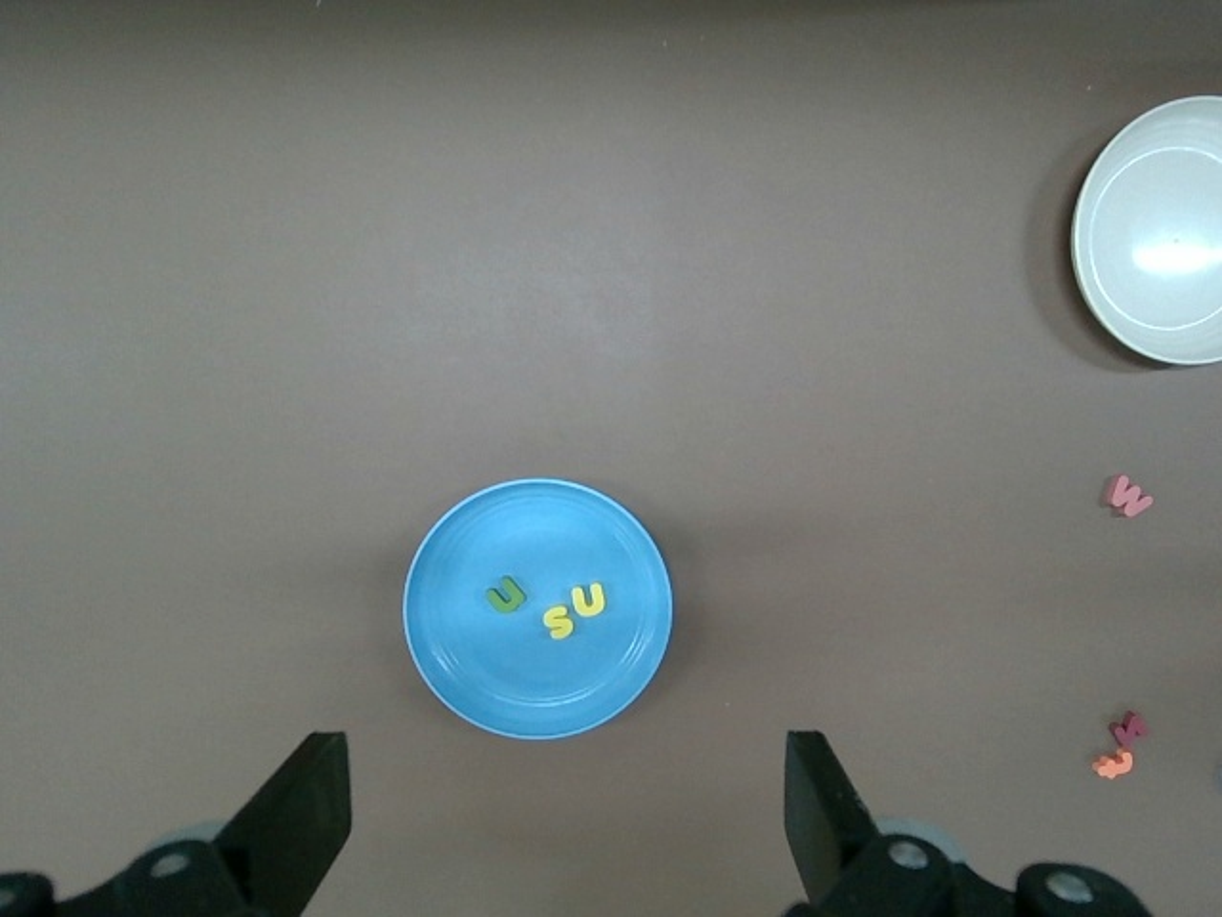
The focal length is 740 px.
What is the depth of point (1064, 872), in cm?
9.7
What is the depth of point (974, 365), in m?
0.575
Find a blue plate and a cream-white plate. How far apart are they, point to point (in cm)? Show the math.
Blue plate: pixel (539, 694), depth: about 57.3 cm
Cream-white plate: pixel (1108, 287), depth: about 57.2 cm
Gap across the image: about 54.5 cm
Depth gap = 57.3 - 57.2 = 0.1 cm
Straight-line distance = sqrt(gap across the image^2 + depth gap^2) = sqrt(54.5^2 + 0.1^2) = 54.5 cm
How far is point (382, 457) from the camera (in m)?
0.551
